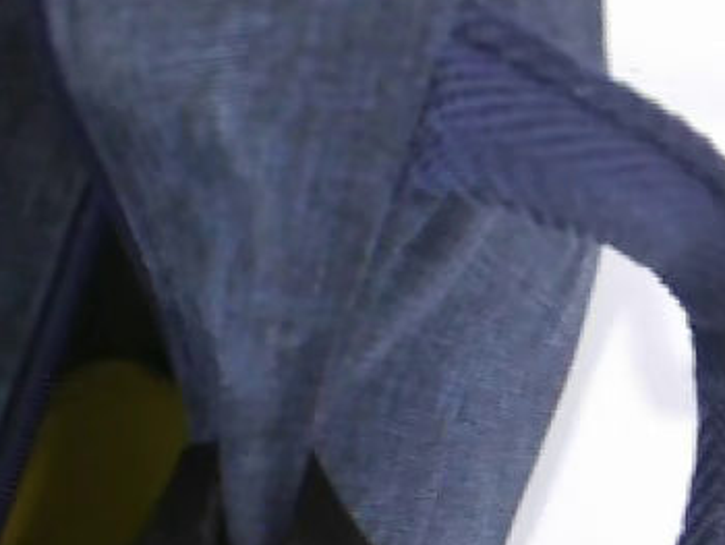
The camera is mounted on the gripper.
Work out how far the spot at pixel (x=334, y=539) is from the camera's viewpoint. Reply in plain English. It's 9.3 centimeters away.
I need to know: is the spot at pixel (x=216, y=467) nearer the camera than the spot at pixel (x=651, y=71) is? Yep.
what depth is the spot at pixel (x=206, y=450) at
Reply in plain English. 11.0 centimeters, roughly.
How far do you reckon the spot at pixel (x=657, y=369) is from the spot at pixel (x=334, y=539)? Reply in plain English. Looks like 21.9 centimeters.
